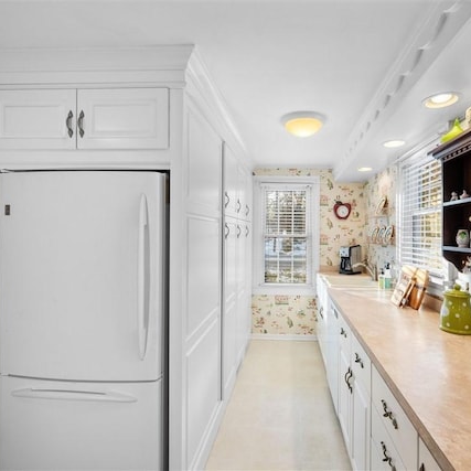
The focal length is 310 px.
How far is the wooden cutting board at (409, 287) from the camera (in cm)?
218.2
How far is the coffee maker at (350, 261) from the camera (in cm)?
390.2
